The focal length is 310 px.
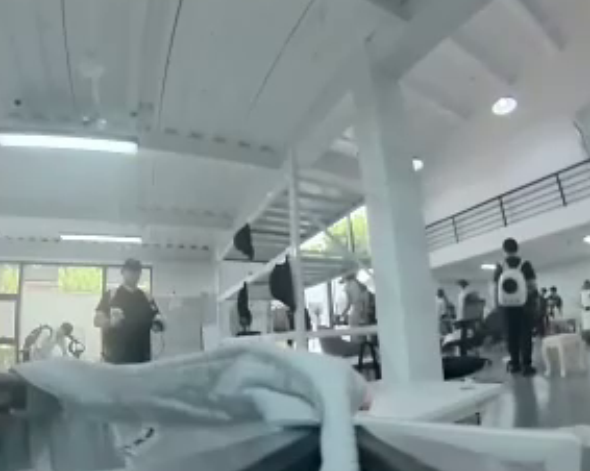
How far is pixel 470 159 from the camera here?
7150 millimetres

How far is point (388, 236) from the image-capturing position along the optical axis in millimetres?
1560

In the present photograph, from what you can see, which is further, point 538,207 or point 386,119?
point 538,207

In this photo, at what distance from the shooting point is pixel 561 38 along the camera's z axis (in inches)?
187.68

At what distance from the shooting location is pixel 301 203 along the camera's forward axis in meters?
2.056

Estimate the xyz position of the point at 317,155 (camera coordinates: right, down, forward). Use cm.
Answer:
(19.8, -73.5, 284.1)

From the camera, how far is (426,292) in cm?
149.8

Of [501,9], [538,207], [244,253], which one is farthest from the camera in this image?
[538,207]

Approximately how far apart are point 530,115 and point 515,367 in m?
6.037

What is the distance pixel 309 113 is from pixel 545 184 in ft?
19.731

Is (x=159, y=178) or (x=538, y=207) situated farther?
(x=538, y=207)

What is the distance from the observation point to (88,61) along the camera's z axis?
6.057ft

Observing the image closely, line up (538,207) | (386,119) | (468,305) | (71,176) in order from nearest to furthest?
(386,119), (71,176), (468,305), (538,207)

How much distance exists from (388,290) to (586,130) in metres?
7.263

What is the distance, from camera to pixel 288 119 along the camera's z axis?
278.3 cm

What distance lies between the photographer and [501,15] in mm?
4620

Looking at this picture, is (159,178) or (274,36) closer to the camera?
(274,36)

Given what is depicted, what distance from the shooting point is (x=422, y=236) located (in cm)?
160.2

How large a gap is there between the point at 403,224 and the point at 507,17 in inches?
246.35

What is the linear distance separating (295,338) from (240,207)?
324.3 cm

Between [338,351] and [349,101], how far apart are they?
6.319 feet

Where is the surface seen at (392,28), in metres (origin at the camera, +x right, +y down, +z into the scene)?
(0.558, -1.301, 1.717)

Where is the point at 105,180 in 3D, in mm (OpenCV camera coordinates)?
(-2246, -677, 3538)
